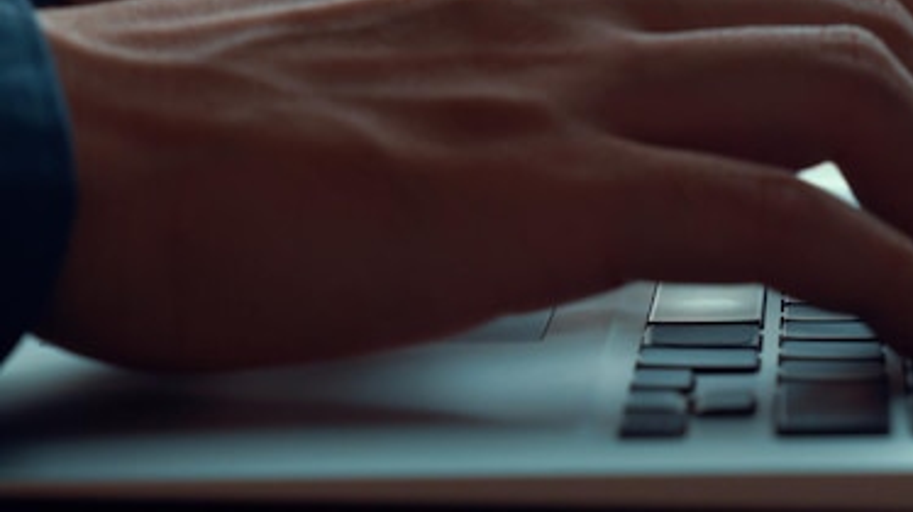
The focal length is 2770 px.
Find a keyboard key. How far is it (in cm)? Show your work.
Position in the image: (831, 408)
Endpoints: (775, 408), (887, 408)
Size in pixels = 887 - 775 = 112 px
Physical size ~ 1.6 cm
Distance = focal length * physical size / size in pixels = 2770 * 1.6 / 112 = 39.6 cm
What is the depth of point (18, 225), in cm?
38.4
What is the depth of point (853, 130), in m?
0.430
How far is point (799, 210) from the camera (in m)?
0.408
